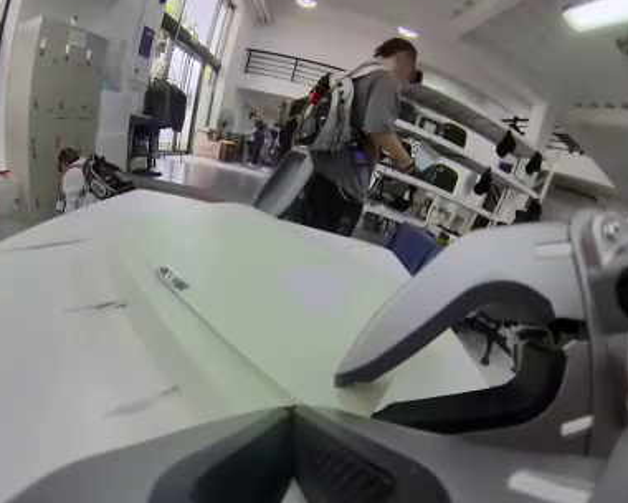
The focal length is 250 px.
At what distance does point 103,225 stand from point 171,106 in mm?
4590

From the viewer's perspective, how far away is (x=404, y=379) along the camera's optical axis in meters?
0.230

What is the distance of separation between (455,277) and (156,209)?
55.5cm

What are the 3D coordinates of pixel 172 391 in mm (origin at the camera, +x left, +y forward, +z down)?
(100, 142, 98)

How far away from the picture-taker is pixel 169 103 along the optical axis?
139.66 inches

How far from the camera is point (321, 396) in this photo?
0.123m

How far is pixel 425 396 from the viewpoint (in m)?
0.216

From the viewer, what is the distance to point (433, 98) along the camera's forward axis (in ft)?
7.005

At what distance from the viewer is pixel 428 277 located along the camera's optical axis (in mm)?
91

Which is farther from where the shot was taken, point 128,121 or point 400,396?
point 128,121

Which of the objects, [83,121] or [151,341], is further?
[83,121]

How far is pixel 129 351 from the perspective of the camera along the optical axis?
0.517ft

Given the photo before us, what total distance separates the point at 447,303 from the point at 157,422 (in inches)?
6.90

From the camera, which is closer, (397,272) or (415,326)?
(415,326)

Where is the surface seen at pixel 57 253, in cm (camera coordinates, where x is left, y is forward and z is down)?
(33.4, 23.0, -0.9)

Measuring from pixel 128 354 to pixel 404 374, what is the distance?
263mm

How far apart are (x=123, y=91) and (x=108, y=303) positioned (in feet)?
13.102

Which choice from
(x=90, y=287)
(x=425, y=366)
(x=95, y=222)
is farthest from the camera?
(x=95, y=222)

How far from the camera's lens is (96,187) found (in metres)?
1.536

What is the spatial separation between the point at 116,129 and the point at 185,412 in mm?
3574

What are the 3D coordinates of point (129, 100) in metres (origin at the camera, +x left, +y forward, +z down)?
(2.220, 2.448, -1.999)

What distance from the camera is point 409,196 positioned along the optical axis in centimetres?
362.1

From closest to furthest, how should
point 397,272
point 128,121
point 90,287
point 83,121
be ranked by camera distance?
point 90,287, point 397,272, point 83,121, point 128,121
